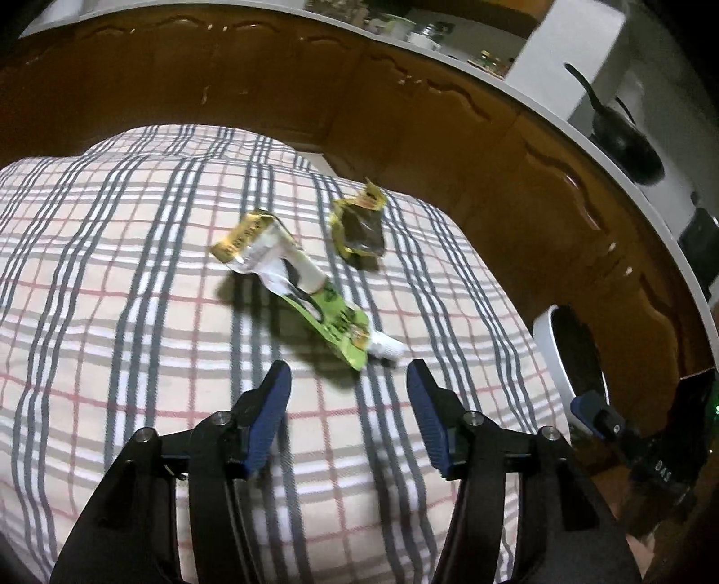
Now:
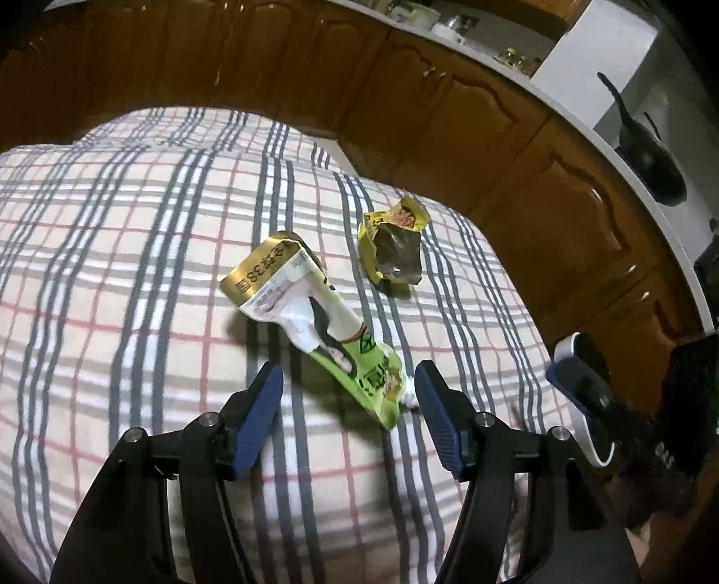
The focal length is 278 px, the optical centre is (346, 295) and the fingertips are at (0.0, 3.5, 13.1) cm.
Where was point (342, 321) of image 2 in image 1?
[310, 275]
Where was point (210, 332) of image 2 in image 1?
[202, 295]
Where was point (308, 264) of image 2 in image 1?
[281, 232]
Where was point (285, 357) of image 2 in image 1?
[265, 314]
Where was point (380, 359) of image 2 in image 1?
[343, 307]
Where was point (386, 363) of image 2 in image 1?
[351, 314]
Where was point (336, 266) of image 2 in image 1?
[310, 245]
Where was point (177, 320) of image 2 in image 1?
[175, 287]
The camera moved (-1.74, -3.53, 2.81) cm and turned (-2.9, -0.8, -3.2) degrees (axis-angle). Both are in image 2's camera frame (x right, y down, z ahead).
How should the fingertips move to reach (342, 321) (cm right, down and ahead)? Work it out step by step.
Same point in image 1: (310, 275)
Lens distortion: small
Corrected for the turn = (310, 275) rotated by (2.9, 0.8, 3.2) degrees = (315, 259)
Disparity in y = 259 - 321 = -62 px
Pixels from centre = 259 - 295 = -36 px
Depth = (focal length · move down - pixels from centre · move ahead) / disparity = (278 · (-3.53) - (-36) · 2.81) / (-62) = (-981.34 - (-101.16)) / (-62) = -880.18 / (-62) = 14.2 cm
Right of the camera = (x - centre x) · depth / focal length = (342 - 346) · 14.2 / 278 = -0.2 cm
Down from the camera = (y - centre y) · depth / focal length = (321 - 295) · 14.2 / 278 = 1.3 cm
From the fingertips = (right, down, depth) - fingertips = (-0.2, 1.3, 14.2) - (0.0, 3.5, 13.1) = (-0.2, -2.2, 1.1) cm
Between the fingers? no
